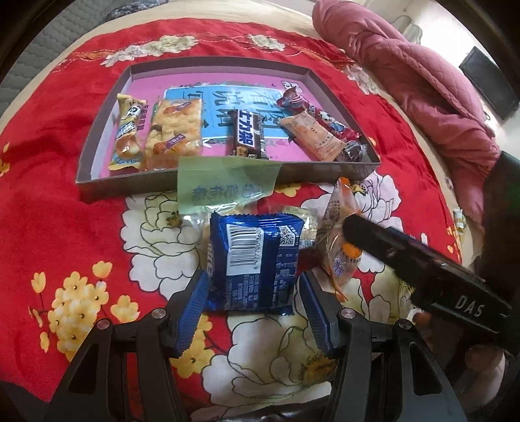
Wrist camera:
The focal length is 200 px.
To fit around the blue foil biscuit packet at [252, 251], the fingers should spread 2.2 inches.
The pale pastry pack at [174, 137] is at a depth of 5.5 inches.
